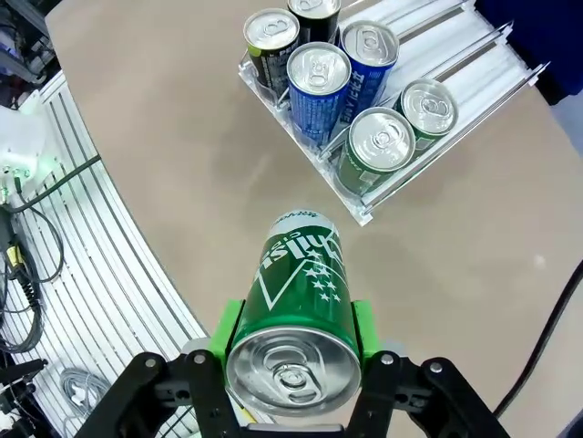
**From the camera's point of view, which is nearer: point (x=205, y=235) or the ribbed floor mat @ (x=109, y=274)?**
Point (x=205, y=235).

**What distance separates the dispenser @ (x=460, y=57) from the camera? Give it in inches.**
Roughly 14.9 inches.

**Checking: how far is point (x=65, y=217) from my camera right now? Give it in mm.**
Roughly 534 millimetres.

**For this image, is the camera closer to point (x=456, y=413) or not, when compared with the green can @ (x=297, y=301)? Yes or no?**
Yes.

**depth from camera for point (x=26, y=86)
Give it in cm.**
Roughly 134.0 centimetres.

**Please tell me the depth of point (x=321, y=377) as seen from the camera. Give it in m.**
Roughly 0.107 metres.

